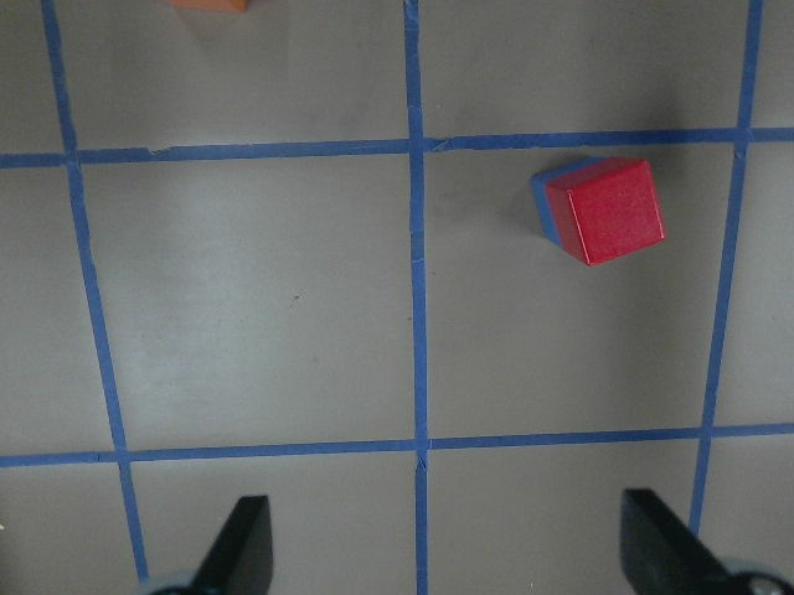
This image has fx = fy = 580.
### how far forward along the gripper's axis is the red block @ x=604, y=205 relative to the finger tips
About 185 millimetres.

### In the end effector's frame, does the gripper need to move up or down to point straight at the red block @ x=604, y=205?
Up.

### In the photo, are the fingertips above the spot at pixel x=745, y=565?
Yes.

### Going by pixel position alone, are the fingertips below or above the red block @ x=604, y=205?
Below.

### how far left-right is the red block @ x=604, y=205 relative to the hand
Right: 106 millimetres.

